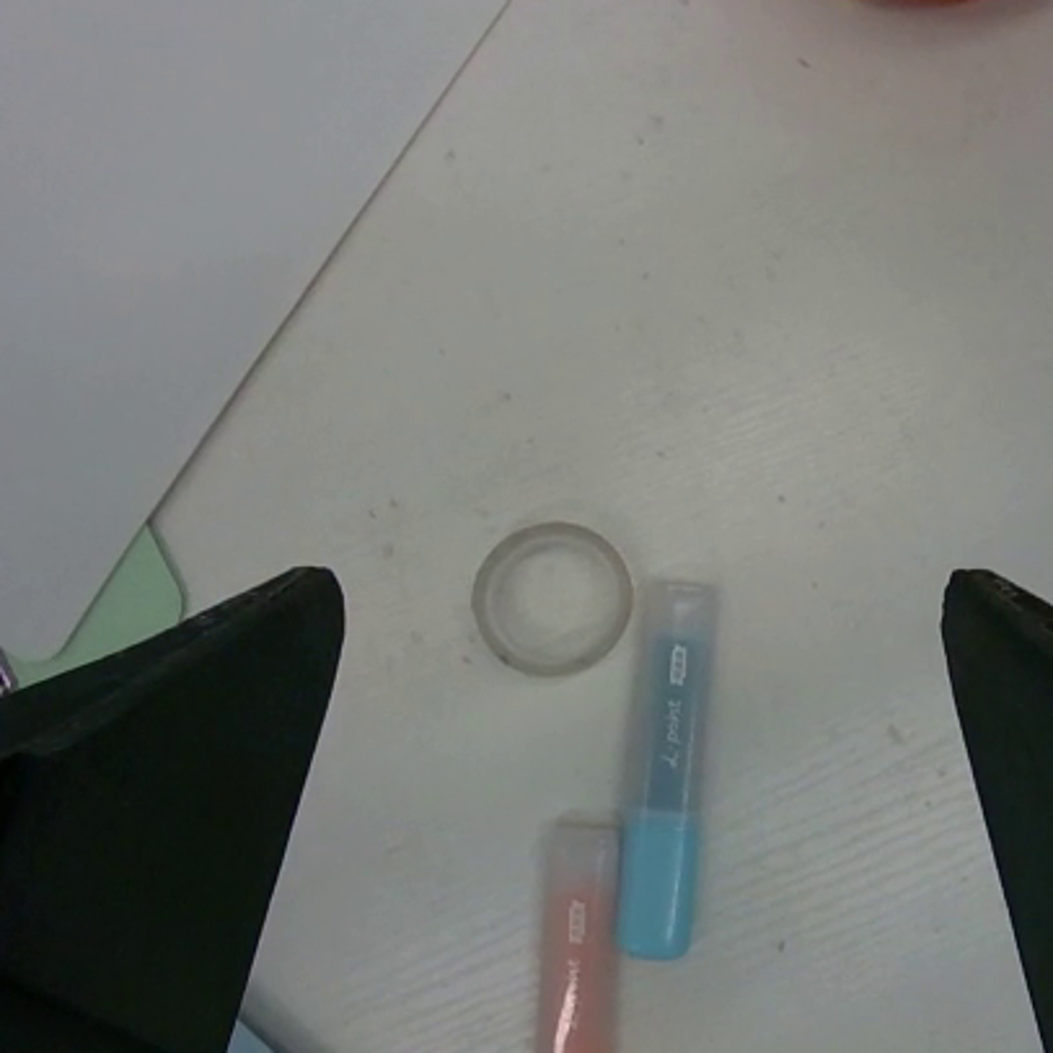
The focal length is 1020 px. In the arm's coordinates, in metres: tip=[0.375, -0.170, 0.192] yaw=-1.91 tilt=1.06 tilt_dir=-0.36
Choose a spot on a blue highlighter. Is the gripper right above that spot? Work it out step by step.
Blue highlighter: at (681, 611)
Spot straight below the gripper: (643, 626)
Gap right in the image ~ 0.012 m
Gap up in the image ~ 0.004 m
Image right, in the arm's axes = (cos(yaw), sin(yaw)) = (cos(-1.91), sin(-1.91)) = (-0.333, -0.943)
Image up, in the arm's axes = (-sin(yaw), cos(yaw)) = (0.943, -0.333)
Move = gap right * image right + gap up * image up = 0.012 * (-0.333, -0.943) + 0.004 * (0.943, -0.333) = (0.000, -0.013) m
New position = tip + move = (0.375, -0.170) + (0.000, -0.013) = (0.375, -0.183) m
Length of the move = sqrt(0.000**2 + (-0.013)**2) = 0.013 m
Lined up (within 0.02 m)? 0.013 < 0.02, so yes
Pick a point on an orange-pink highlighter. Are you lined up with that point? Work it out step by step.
Orange-pink highlighter: at (583, 849)
Spot straight below the gripper: (643, 626)
Gap right in the image ~ -0.019 m
Gap up in the image ~ -0.071 m
Image right, in the arm's axes = (cos(yaw), sin(yaw)) = (cos(-1.91), sin(-1.91)) = (-0.333, -0.943)
Image up, in the arm's axes = (-sin(yaw), cos(yaw)) = (0.943, -0.333)
Move = gap right * image right + gap up * image up = -0.019 * (-0.333, -0.943) + (-0.071) * (0.943, -0.333) = (-0.061, 0.042) m
New position = tip + move = (0.375, -0.170) + (-0.061, 0.042) = (0.314, -0.128) m
Length of the move = sqrt((-0.061)**2 + 0.042**2) = 0.074 m
Lined up (within 0.02 m)? 0.074 >= 0.02, so no
